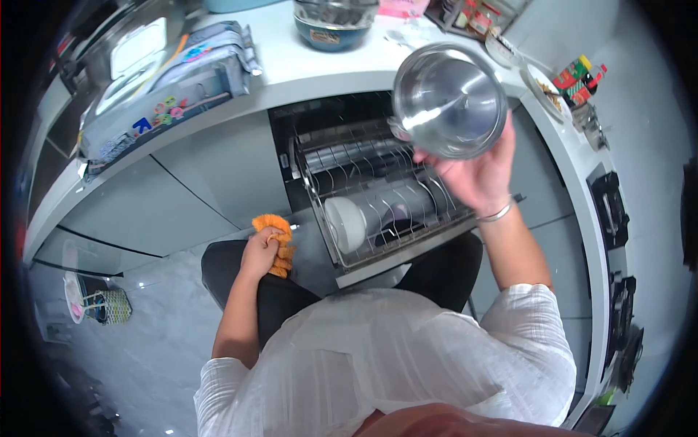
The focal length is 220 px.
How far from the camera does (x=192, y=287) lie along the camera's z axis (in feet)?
2.820

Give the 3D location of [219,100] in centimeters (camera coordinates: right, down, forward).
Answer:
(-15.3, -12.7, 18.8)

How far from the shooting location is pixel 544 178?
49.9 centimetres

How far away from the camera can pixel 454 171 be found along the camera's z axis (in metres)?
0.258

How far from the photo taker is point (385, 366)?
20.4 cm

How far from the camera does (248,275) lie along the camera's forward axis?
40.1cm

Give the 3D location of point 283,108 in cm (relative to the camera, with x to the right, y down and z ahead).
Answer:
(-12.3, -17.7, 32.6)

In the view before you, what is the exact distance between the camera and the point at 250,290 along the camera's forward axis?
392 millimetres

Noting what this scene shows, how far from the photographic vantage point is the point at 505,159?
7.60 inches

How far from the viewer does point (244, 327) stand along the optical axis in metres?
0.344

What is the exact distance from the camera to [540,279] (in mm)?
261
